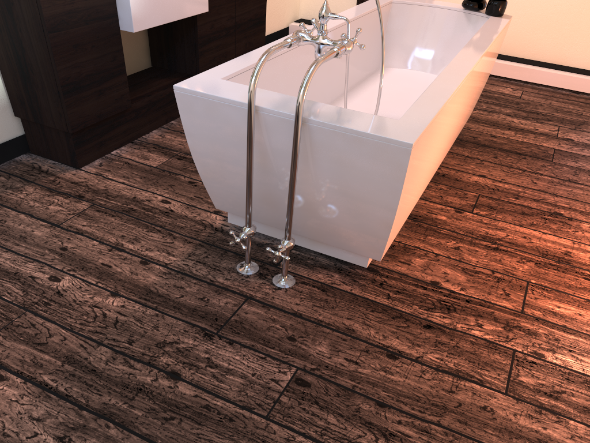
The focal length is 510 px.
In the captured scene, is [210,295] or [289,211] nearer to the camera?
[289,211]

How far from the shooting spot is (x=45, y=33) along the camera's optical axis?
2.09 m

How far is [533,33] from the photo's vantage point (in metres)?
4.13

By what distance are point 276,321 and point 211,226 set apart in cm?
62

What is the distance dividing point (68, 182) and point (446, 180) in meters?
1.88

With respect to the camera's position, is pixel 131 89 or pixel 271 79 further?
pixel 131 89

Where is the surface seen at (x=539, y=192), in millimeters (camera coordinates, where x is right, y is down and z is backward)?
(1258, -252, -2632)

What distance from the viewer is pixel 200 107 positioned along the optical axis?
1664mm

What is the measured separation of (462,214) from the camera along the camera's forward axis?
2.41 meters

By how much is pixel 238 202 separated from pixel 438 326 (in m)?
0.88

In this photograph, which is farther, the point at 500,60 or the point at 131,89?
the point at 500,60

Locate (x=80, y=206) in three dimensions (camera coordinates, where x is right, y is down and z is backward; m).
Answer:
(-0.94, -0.16, -2.25)

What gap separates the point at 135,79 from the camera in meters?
3.01

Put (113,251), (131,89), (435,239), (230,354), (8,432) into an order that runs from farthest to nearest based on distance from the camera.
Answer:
1. (131,89)
2. (435,239)
3. (113,251)
4. (230,354)
5. (8,432)

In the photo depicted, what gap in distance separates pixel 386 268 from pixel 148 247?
953 mm

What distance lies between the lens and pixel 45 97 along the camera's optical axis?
2.30 meters

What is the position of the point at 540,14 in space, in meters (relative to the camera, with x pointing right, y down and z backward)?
(1.95, -1.80, -4.04)

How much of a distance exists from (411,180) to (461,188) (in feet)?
3.57

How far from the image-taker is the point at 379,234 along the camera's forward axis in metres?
1.76

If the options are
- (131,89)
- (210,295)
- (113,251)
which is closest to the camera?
(210,295)

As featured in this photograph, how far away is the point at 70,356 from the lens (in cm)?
158

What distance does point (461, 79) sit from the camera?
1.90 m

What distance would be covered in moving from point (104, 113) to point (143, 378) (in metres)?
1.50
